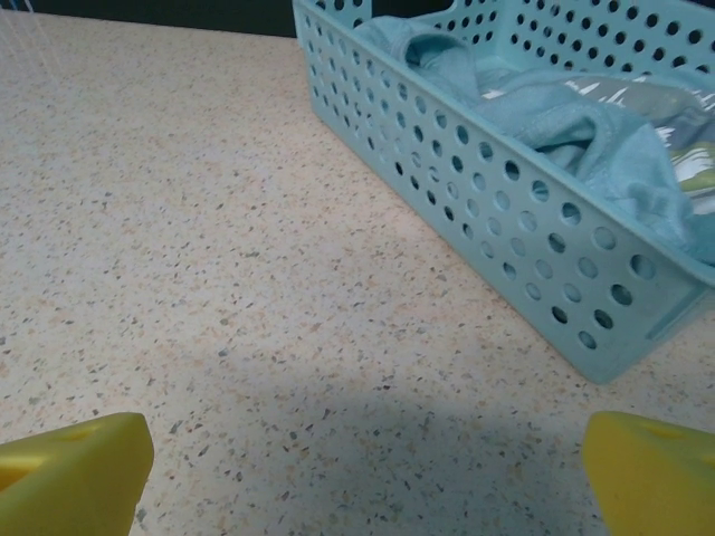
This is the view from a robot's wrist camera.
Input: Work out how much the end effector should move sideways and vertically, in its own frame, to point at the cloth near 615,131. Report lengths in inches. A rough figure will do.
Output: 4 in right; 2 in up
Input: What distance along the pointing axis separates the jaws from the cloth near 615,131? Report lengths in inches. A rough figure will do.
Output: approx. 5 in
